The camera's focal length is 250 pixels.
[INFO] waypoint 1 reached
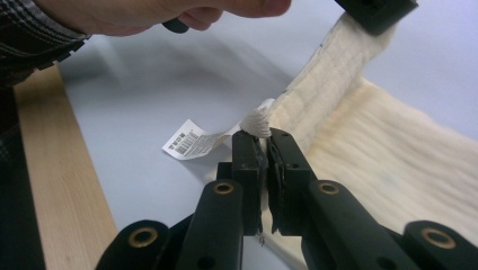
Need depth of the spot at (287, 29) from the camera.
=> The range from the camera to the spot at (287, 29) is 24.9cm.
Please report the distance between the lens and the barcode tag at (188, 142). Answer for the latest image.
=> The depth of the barcode tag at (188, 142) is 18.0cm.
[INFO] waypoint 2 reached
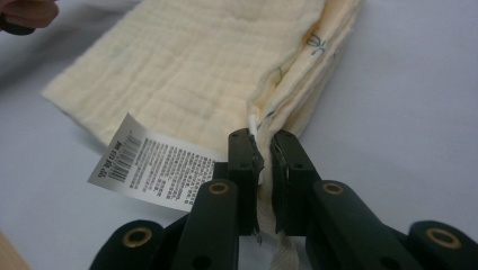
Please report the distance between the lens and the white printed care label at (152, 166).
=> Measured from the camera, the white printed care label at (152, 166) is 10.5cm away.
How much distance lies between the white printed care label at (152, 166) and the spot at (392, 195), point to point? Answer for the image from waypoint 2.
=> The direct distance between the white printed care label at (152, 166) and the spot at (392, 195) works out to 10.2cm.
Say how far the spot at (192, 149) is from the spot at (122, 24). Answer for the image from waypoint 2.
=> As the crow flies, the spot at (192, 149) to the spot at (122, 24) is 14.7cm.
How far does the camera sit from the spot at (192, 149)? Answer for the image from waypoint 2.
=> Relative to the camera, the spot at (192, 149) sits at a depth of 11.6cm.
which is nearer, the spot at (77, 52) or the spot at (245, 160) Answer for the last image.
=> In the depth comparison of the spot at (77, 52) and the spot at (245, 160), the closer one is the spot at (245, 160).
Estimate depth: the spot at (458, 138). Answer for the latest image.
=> Measured from the camera, the spot at (458, 138) is 10.4cm away.
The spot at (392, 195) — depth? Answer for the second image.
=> Relative to the camera, the spot at (392, 195) sits at a depth of 10.2cm.
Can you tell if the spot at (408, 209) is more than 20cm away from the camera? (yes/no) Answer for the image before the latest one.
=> No
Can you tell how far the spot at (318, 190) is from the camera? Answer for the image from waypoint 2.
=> The distance from the camera to the spot at (318, 190) is 6.7cm.
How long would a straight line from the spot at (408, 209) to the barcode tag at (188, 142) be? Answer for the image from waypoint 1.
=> In the real scene, the spot at (408, 209) and the barcode tag at (188, 142) are separated by 14.8cm, point to point.
